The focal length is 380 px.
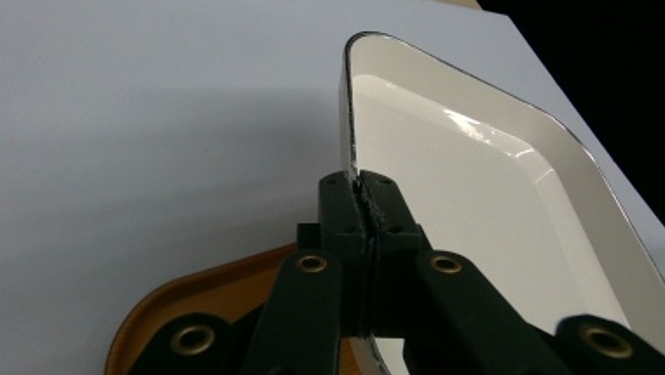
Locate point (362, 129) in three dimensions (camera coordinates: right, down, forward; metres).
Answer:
(0.013, -0.026, 0.172)

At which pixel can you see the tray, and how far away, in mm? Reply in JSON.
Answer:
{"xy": [187, 295], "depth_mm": 161}

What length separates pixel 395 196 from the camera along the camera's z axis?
0.094 m

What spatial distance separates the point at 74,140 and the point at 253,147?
91 mm

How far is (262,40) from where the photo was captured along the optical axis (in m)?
0.268

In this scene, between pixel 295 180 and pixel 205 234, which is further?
pixel 295 180

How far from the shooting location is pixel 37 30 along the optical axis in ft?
0.617

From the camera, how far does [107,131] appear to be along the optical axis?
184mm

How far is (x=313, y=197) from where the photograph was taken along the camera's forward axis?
22.9 centimetres

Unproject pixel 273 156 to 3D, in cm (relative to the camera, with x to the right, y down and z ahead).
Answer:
(-3.6, -1.9, 22.8)

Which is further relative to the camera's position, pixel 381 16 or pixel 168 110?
pixel 381 16

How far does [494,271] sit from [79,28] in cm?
24.6

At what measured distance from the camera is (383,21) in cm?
36.3

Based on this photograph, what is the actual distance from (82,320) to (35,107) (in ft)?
0.336

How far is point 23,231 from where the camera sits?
0.149m

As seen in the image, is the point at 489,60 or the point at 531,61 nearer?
the point at 489,60

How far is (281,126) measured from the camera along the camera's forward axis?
243 millimetres

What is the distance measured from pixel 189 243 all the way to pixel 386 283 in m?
0.128

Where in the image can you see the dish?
(482, 224)
